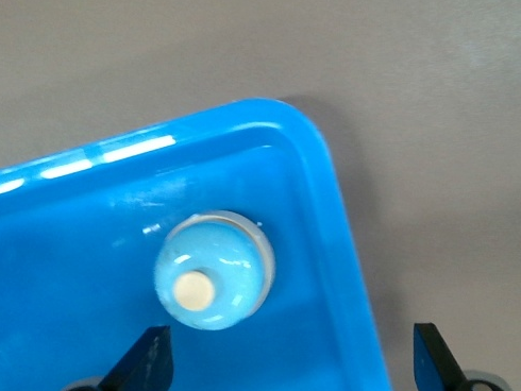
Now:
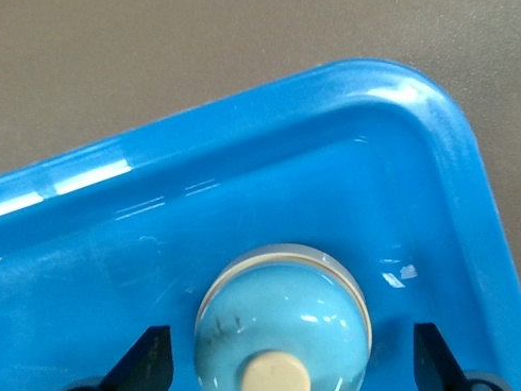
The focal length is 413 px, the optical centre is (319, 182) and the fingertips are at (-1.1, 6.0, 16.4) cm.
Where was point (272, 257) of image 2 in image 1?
[210, 218]
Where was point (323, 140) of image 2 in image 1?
[247, 145]
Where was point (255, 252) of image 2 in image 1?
[202, 213]
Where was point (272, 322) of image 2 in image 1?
[197, 256]
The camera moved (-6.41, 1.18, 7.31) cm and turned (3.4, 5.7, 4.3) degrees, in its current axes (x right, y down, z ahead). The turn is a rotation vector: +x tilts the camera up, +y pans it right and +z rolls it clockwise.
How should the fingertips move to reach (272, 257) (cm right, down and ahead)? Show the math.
Same point in image 1: (210, 218)
Lens distortion: small
Corrected for the turn = (210, 218) rotated by (-3.4, -5.7, -4.3) degrees = (168, 254)
Disparity in x = 168 - 272 = -104 px
Pixels from centre = 168 - 319 = -151 px
Depth = (focal length * move right - pixels from centre * move ahead) / disparity = (413 * (-6.41) - (-151) * 7.31) / (-104) = (-2647.33 - (-1103.81)) / (-104) = -1543.52 / (-104) = 14.8 cm
Right of the camera = (x - centre x) * depth / focal length = (272 - 319) * 14.8 / 413 = -1.7 cm
Down from the camera = (y - centre y) * depth / focal length = (257 - 182) * 14.8 / 413 = 2.7 cm
Offset = (right, down, depth) - fingertips = (-1.7, 2.7, 14.8) - (-1.1, 6.0, 16.4) = (-0.6, -3.3, -1.6) cm
Between the fingers? no
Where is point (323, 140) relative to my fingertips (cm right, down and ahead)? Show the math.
Same point in image 1: (247, 145)
Lens distortion: small
Corrected for the turn = (247, 145) rotated by (-3.4, -5.7, -4.3) degrees = (202, 176)
Disparity in x = 202 - 323 = -121 px
Pixels from centre = 202 - 319 = -117 px
Depth = (focal length * move right - pixels from centre * move ahead) / disparity = (413 * (-6.41) - (-117) * 7.31) / (-121) = (-2647.33 - (-855.27)) / (-121) = -1792.06 / (-121) = 14.8 cm
Right of the camera = (x - centre x) * depth / focal length = (323 - 319) * 14.8 / 413 = 0.1 cm
Down from the camera = (y - centre y) * depth / focal length = (140 - 182) * 14.8 / 413 = -1.5 cm
Offset = (right, down, depth) - fingertips = (0.1, -1.5, 14.8) - (-1.1, 6.0, 16.4) = (1.2, -7.5, -1.6) cm
Between the fingers? no
